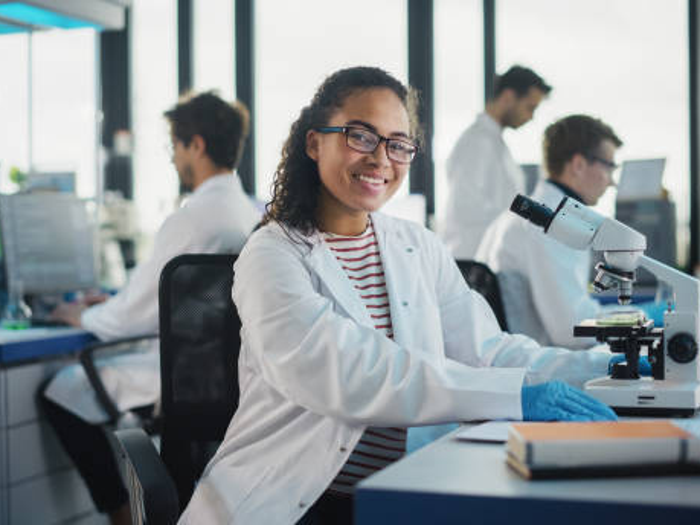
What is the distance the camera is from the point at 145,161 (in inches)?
272

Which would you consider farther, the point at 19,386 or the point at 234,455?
the point at 19,386

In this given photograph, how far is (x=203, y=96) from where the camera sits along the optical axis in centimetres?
308

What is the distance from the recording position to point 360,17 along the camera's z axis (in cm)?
613

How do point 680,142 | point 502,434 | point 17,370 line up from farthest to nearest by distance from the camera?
point 680,142
point 17,370
point 502,434

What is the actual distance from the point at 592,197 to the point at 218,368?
1.71m

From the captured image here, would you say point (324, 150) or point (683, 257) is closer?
point (324, 150)

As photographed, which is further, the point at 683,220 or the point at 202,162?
the point at 683,220

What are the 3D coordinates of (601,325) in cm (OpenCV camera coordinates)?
(46, 12, 168)

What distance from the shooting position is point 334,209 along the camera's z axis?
184 cm

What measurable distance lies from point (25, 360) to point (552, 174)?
1.83 meters

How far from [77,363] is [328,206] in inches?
59.2

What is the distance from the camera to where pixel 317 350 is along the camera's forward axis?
4.83 ft

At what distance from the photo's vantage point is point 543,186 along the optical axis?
3.09 metres

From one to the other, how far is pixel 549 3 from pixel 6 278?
3.62 m

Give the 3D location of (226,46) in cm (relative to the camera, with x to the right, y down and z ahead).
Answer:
(-89, -156, 659)

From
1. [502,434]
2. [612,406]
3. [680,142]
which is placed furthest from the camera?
[680,142]

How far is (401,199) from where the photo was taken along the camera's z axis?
4253mm

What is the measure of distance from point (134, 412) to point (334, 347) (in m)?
1.59

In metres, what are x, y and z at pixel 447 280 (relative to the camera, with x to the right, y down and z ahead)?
(0.21, 0.04, 2.02)

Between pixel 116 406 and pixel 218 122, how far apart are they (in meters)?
0.99

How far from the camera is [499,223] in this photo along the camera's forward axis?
3.13 metres

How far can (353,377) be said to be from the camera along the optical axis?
4.74 ft
